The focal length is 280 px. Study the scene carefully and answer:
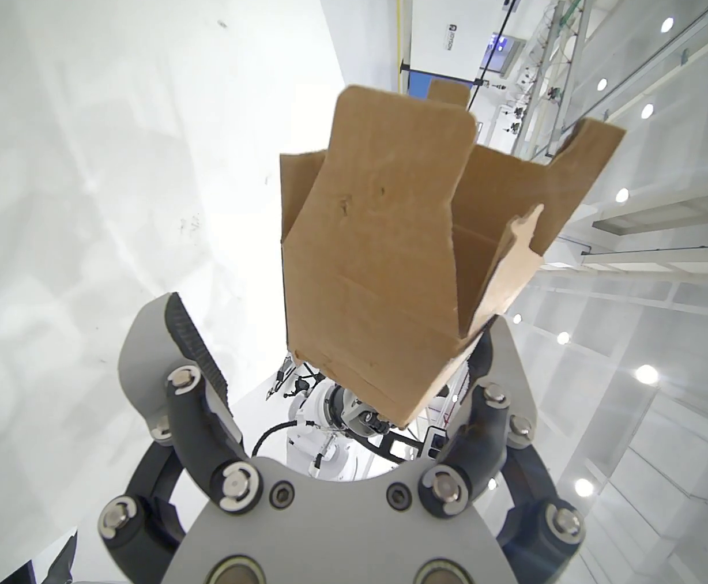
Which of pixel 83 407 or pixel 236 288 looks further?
pixel 236 288

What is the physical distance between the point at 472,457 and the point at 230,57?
32.5cm

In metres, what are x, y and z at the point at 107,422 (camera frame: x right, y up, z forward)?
(-0.217, -0.114, 0.216)

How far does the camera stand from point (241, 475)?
57 mm

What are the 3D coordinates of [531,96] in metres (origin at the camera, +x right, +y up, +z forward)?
(3.438, 3.782, 5.360)

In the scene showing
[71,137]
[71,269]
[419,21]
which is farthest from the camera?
[419,21]

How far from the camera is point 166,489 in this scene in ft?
0.23

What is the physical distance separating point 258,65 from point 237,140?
0.08m

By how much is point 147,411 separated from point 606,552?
5.88 meters

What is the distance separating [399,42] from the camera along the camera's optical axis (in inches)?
132.67

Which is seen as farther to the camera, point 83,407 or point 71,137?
point 83,407

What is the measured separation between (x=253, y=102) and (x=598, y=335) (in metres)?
6.20

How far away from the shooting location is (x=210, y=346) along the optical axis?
34.2cm

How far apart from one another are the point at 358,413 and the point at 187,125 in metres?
0.29

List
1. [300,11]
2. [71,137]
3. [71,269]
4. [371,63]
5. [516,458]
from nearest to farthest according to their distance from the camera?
[516,458] → [71,137] → [71,269] → [300,11] → [371,63]

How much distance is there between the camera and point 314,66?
14.75 inches

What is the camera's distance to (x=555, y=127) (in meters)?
5.38

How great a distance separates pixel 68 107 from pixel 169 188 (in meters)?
0.08

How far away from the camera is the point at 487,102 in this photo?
572.4 centimetres

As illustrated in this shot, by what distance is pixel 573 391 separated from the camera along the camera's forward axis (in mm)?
4743

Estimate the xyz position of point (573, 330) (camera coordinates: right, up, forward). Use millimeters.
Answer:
(4128, -720, 5205)

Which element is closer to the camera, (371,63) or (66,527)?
(66,527)

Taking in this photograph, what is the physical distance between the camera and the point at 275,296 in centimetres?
49.7
